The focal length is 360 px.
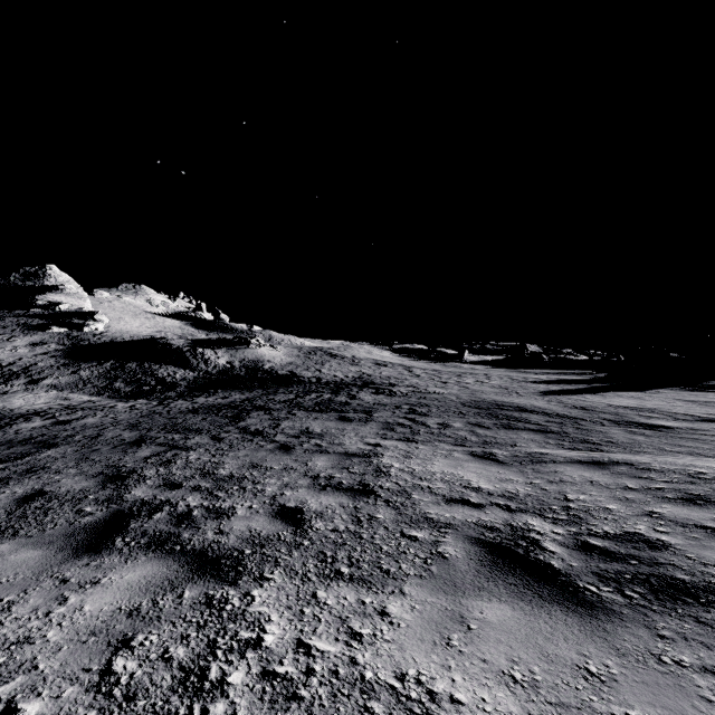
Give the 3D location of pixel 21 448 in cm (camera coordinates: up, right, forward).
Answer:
(-232, -856, 912)

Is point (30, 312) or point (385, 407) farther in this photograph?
point (30, 312)

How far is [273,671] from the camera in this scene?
176cm

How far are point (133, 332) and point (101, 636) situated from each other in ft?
200

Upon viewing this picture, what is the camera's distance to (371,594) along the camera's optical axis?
8.06ft

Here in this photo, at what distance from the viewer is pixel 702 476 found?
15.0 ft

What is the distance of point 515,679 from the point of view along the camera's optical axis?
1.67 meters

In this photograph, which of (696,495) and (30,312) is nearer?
(696,495)

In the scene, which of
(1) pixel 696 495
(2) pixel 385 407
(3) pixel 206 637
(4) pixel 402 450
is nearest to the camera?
(3) pixel 206 637

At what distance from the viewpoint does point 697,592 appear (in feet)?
7.49

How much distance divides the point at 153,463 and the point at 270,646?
591 centimetres

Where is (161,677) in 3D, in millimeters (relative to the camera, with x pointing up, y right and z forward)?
(-1564, -958, 1747)

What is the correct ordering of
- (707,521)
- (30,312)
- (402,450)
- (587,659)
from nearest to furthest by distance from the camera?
(587,659) < (707,521) < (402,450) < (30,312)

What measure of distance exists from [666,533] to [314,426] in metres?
8.59

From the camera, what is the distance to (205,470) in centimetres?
614

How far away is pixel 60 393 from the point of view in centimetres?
2444

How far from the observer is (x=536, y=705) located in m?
1.52

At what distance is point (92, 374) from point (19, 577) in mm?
33548

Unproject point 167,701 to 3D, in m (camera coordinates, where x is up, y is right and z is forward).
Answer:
(-1.54, -0.85, 1.60)

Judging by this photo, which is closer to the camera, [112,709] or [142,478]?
[112,709]

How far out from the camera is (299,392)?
20938mm

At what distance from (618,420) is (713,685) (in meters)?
12.5

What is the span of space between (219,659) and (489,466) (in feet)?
16.9
